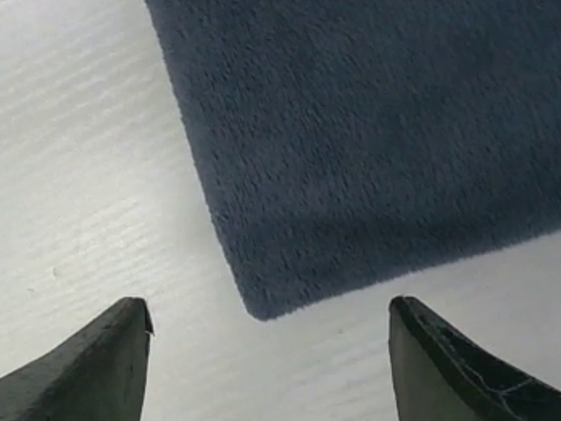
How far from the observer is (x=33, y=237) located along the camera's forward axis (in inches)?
7.74

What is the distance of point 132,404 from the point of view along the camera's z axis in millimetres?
130

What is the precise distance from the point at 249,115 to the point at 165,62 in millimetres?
26

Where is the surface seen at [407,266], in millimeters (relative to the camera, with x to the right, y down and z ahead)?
(35, 16, 191)

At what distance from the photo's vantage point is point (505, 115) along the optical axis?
6.91 inches

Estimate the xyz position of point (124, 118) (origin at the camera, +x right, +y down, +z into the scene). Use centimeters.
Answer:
(-4.1, -2.4, 18.5)

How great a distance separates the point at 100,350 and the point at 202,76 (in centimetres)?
8.6

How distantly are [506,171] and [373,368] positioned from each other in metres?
0.07

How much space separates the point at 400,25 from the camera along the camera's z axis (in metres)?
0.17

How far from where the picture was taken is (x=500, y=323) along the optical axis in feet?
0.66

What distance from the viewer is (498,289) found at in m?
0.20

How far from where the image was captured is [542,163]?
0.18 meters

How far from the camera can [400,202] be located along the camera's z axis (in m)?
0.18

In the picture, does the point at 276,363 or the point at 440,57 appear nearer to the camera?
the point at 440,57

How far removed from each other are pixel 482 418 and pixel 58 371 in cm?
5.9

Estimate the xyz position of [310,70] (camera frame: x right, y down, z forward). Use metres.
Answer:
(0.007, -0.034, 0.173)

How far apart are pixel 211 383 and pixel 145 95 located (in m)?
0.09

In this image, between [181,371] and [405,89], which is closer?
[405,89]

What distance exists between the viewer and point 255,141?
17.9 cm

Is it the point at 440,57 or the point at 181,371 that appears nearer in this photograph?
the point at 440,57

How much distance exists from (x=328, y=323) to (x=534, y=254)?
0.06 metres
